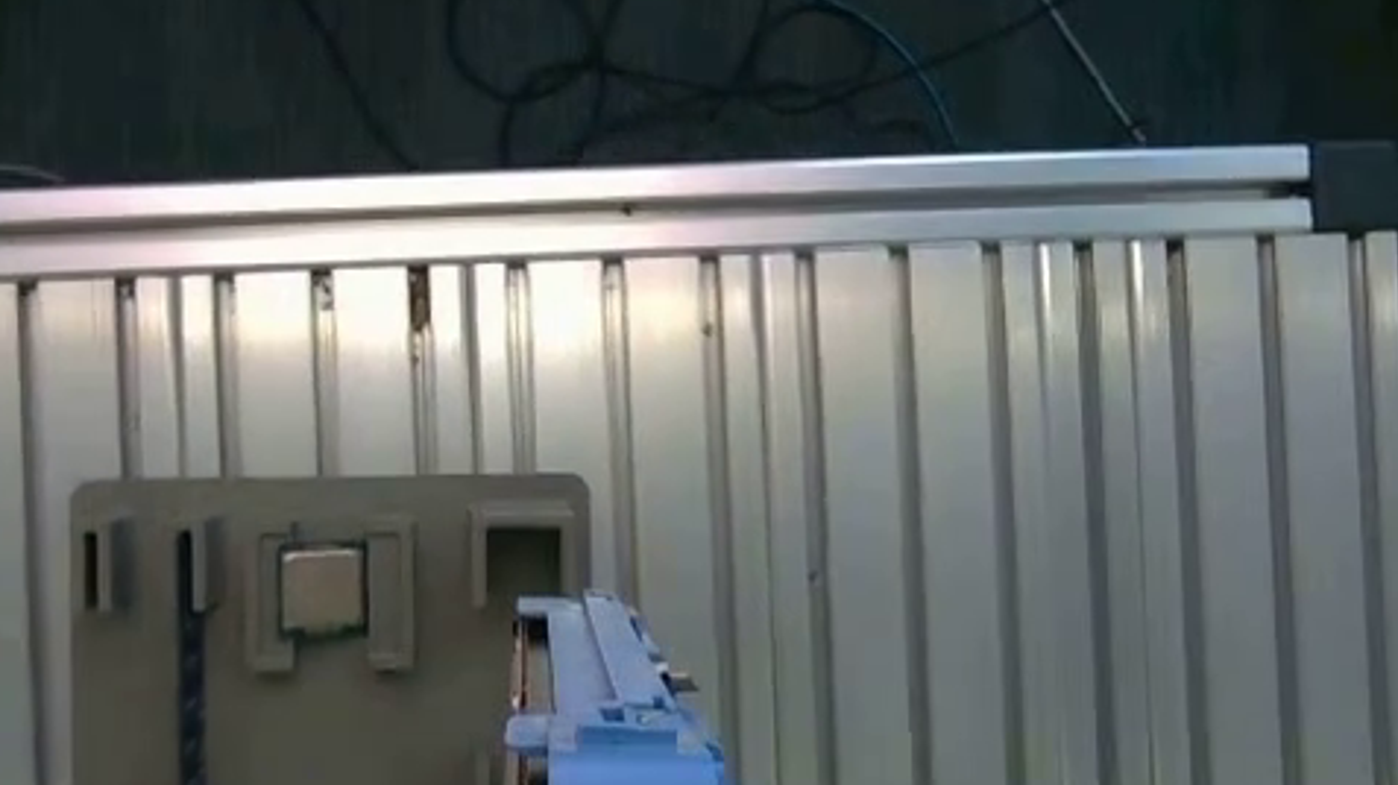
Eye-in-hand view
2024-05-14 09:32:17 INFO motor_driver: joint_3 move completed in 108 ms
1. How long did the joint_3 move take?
108 ms
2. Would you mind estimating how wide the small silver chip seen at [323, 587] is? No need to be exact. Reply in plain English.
The width of the small silver chip seen at [323, 587] is 3 cm.
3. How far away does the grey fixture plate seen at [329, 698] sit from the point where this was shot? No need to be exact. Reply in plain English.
In this image, the depth of the grey fixture plate seen at [329, 698] is roughly 47 cm.
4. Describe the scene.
A grooved silver metal surface fills most of the view, with a raised metal rail along its far edge and dark, loose cables beyond it. A grey-brown plate with raised brackets sits at the lower left, holding a small square silver piece. A light blue part juts in from the bottom edge.
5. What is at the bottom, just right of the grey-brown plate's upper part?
A light blue plastic-looking part
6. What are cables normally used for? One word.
Connecting
